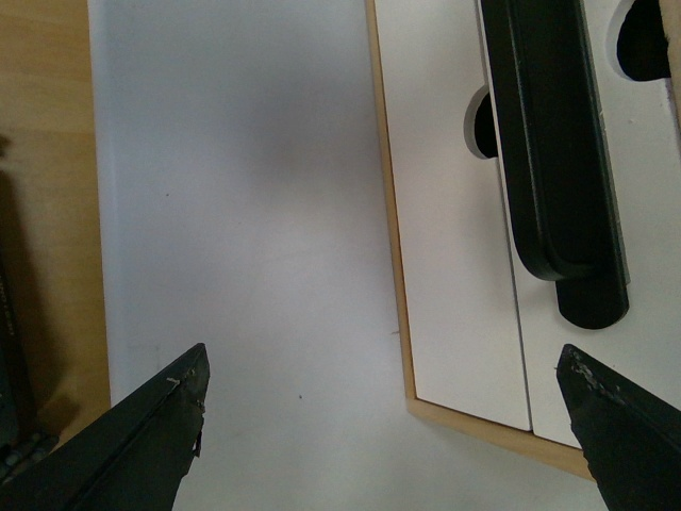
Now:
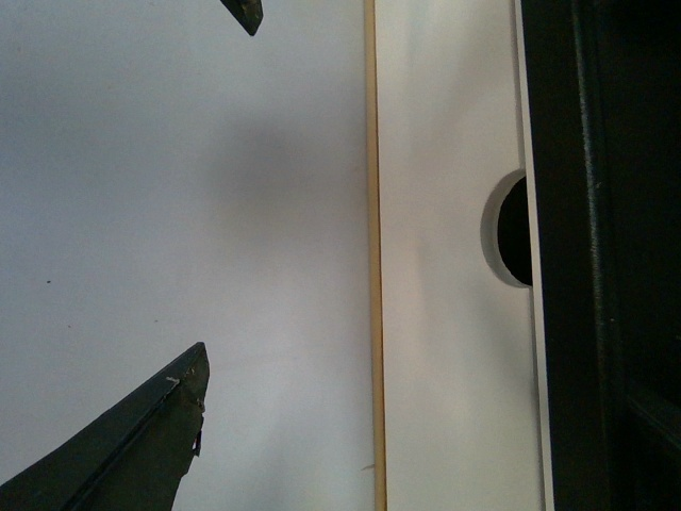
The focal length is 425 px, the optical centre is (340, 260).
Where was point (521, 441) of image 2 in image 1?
[499, 248]
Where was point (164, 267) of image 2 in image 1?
[240, 185]
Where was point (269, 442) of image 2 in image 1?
[323, 310]
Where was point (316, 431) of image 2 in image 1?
[355, 304]
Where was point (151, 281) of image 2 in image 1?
[232, 195]
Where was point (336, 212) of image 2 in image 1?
[356, 146]
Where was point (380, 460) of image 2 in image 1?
[403, 324]
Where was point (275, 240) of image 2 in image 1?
[314, 166]
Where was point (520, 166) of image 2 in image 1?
[485, 79]
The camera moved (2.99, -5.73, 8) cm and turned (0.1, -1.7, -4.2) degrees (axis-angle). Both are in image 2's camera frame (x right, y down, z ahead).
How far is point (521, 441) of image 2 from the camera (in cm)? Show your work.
Same point in image 1: (499, 248)
Lens distortion: small
Corrected for the turn = (499, 248) rotated by (-0.1, 1.7, 4.2) degrees = (514, 261)
Disparity in y = 261 - 441 = -180 px
Pixels from centre = 261 - 260 = 1 px
Depth = (focal length * move down - pixels from centre * move ahead) / disparity = (425 * (-5.73) - 1 * 8) / (-180) = (-2435.25 - 8) / (-180) = -2443.25 / (-180) = 13.6 cm
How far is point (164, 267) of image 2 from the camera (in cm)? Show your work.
Same point in image 1: (240, 185)
Lens distortion: small
Corrected for the turn = (240, 185) rotated by (-0.1, 1.7, 4.2) degrees = (259, 180)
Disparity in x = 259 - 164 = 95 px
Pixels from centre = 259 - 340 = -81 px
Depth = (focal length * move right - pixels from centre * move ahead) / disparity = (425 * 2.99 - (-81) * 8) / 95 = (1270.75 - (-648)) / 95 = 1918.75 / 95 = 20.2 cm
